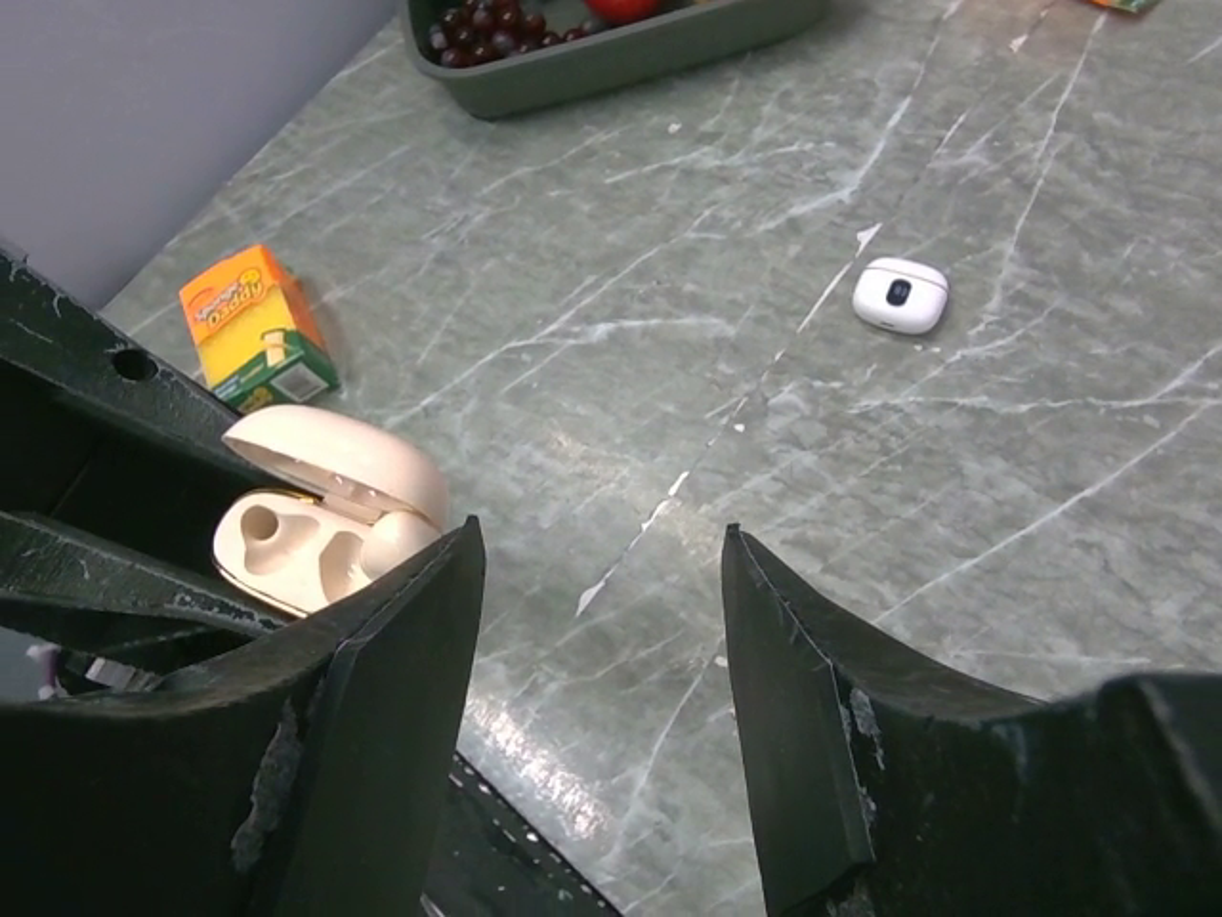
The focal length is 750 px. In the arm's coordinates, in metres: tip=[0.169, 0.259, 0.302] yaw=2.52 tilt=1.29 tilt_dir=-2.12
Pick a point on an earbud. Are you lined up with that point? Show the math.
Earbud: at (401, 535)
Spot straight below the gripper: (746, 695)
Error right in the image ≈ -0.035 m
Error up in the image ≈ 0.001 m
Image right, in the arm's axes = (cos(yaw), sin(yaw)) = (cos(2.52), sin(2.52)) = (-0.813, 0.582)
Image up, in the arm's axes = (-sin(yaw), cos(yaw)) = (-0.582, -0.813)
Move = error right * image right + error up * image up = -0.035 * (-0.813, 0.582) + 0.001 * (-0.582, -0.813) = (0.028, -0.021) m
Target = tip + move = (0.169, 0.259) + (0.028, -0.021) = (0.197, 0.238) m
Distance to move = sqrt(0.028^2 + (-0.021)^2) = 0.035 m
Lined up (within 0.02 m)? 0.035 >= 0.02, so no
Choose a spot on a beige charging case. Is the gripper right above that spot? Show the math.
Beige charging case: at (337, 469)
Spot straight below the gripper: (746, 695)
Error right in the image ≈ -0.047 m
Error up in the image ≈ 0.013 m
Image right, in the arm's axes = (cos(yaw), sin(yaw)) = (cos(2.52), sin(2.52)) = (-0.813, 0.582)
Image up, in the arm's axes = (-sin(yaw), cos(yaw)) = (-0.582, -0.813)
Move = error right * image right + error up * image up = -0.047 * (-0.813, 0.582) + 0.013 * (-0.582, -0.813) = (0.031, -0.038) m
Target = tip + move = (0.169, 0.259) + (0.031, -0.038) = (0.200, 0.221) m
Distance to move = sqrt(0.031^2 + (-0.038)^2) = 0.049 m
Lined up (within 0.02 m)? 0.049 >= 0.02, so no
